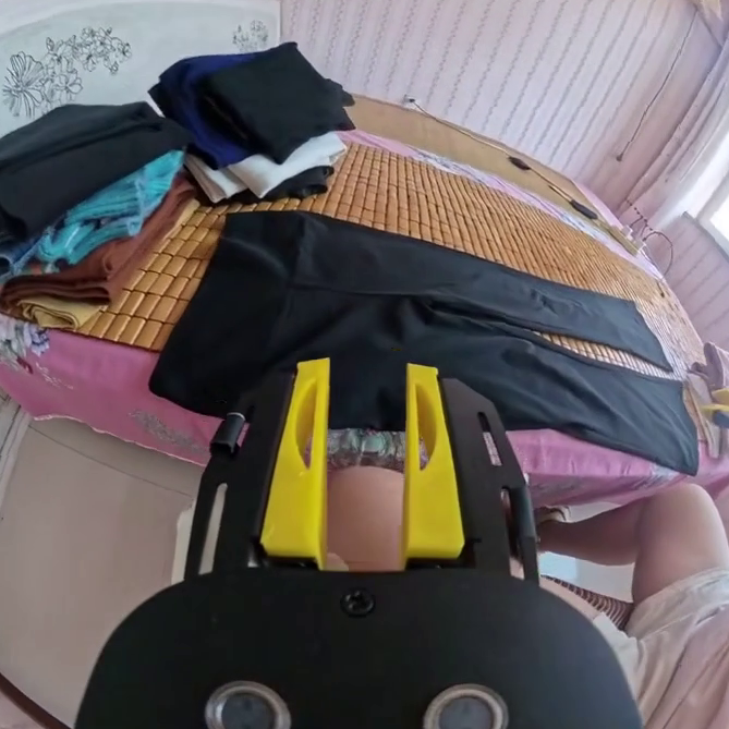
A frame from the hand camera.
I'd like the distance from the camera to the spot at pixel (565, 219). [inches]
42.4 inches, roughly.
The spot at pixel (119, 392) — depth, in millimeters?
It's 347 millimeters away.
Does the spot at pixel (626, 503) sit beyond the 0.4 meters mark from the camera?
yes
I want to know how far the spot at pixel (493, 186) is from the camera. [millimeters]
It's roughly 1018 millimeters from the lens.
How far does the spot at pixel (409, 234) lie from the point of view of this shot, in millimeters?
Roughly 621 millimeters.
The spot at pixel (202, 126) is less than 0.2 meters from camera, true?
no
